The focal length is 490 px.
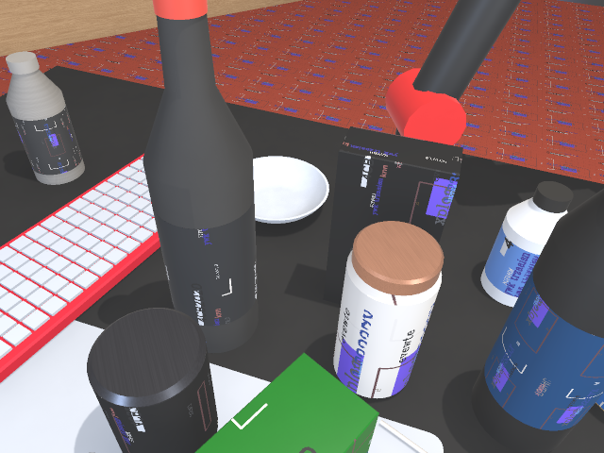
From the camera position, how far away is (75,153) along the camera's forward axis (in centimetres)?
61.1

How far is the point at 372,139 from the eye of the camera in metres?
0.388

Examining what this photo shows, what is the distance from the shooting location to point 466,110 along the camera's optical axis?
95.54 inches

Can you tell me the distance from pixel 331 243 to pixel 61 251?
0.281 metres

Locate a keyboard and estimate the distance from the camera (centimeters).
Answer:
[72,261], 49.7 centimeters

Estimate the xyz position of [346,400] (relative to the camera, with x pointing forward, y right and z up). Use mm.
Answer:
(329, 30, -117)

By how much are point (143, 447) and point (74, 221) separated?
30.1cm

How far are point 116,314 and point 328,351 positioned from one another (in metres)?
0.205

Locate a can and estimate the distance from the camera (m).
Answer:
[155, 382], 0.296 m

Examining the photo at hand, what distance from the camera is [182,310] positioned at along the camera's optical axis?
1.351ft

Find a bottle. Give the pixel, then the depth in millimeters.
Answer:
[202, 185], 318 millimeters

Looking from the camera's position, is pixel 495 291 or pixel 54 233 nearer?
pixel 495 291

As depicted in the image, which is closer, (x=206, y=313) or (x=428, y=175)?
(x=428, y=175)

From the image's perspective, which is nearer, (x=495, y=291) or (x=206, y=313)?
(x=206, y=313)

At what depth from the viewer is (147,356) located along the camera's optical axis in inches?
12.16

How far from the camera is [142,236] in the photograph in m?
0.525

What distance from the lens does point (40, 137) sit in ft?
1.869

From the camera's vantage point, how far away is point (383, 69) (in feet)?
9.039

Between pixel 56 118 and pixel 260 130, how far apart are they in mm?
275

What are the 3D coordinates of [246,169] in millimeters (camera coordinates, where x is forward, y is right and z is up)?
(336, -38, 39)
